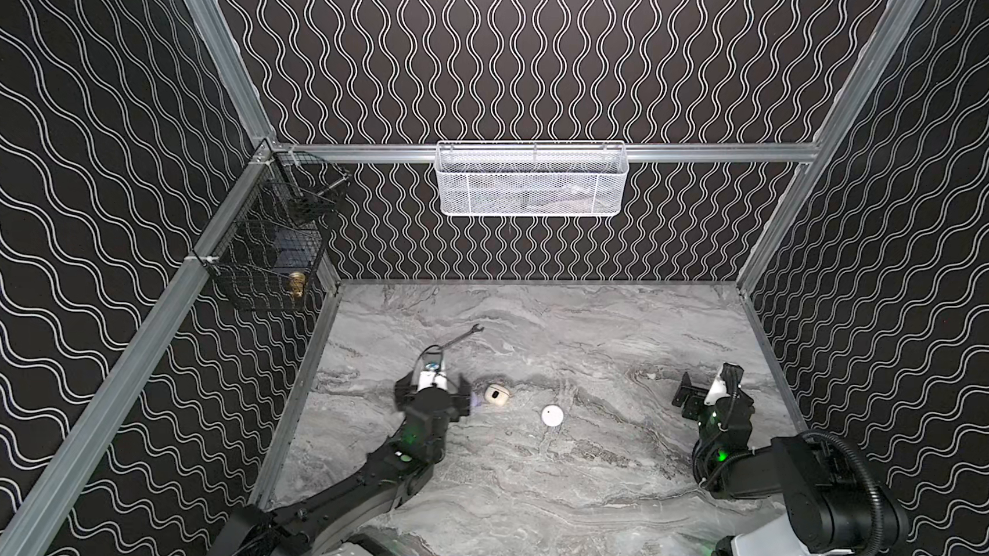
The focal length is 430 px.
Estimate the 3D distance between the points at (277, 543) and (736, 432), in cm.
65.9
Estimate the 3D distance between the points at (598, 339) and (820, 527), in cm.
68.6
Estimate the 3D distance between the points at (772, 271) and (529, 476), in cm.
82.7
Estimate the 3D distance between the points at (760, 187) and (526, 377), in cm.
72.1
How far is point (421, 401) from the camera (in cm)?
65.7
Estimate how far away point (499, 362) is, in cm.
106.5
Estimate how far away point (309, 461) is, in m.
0.903
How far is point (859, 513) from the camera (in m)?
0.454
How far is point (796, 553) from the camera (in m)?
0.526
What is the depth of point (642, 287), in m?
1.235
